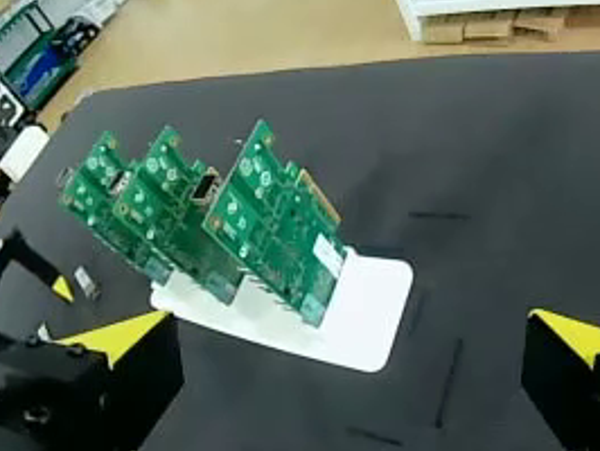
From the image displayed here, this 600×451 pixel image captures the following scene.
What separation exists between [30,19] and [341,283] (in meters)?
4.474

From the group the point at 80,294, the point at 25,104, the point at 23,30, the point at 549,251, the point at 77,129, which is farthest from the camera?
the point at 23,30

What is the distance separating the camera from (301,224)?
27.8 cm

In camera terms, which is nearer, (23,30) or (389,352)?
(389,352)

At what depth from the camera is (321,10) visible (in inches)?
85.42

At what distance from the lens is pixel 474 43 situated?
1513mm

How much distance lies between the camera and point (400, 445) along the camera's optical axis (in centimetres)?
25.4

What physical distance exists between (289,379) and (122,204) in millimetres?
158

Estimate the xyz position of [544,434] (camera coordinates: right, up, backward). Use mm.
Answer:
(125, -119, -216)

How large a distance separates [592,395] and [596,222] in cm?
23.8

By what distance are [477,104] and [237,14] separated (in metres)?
2.551

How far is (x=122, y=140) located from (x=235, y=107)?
205 mm

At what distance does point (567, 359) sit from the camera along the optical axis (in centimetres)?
8.4

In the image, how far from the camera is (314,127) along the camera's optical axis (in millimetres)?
454

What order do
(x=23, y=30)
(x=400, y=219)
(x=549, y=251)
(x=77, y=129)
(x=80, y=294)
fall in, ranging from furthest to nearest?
(x=23, y=30)
(x=77, y=129)
(x=80, y=294)
(x=400, y=219)
(x=549, y=251)

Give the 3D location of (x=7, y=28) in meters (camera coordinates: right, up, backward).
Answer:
(-2.585, 1.537, -3.282)

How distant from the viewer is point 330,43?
194.4cm

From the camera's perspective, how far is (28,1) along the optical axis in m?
3.554

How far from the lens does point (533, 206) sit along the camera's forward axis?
296mm

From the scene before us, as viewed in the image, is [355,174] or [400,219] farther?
[355,174]

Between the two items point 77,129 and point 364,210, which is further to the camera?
point 77,129

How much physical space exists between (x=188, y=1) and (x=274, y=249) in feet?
11.448

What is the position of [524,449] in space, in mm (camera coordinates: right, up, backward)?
(114, -127, -218)
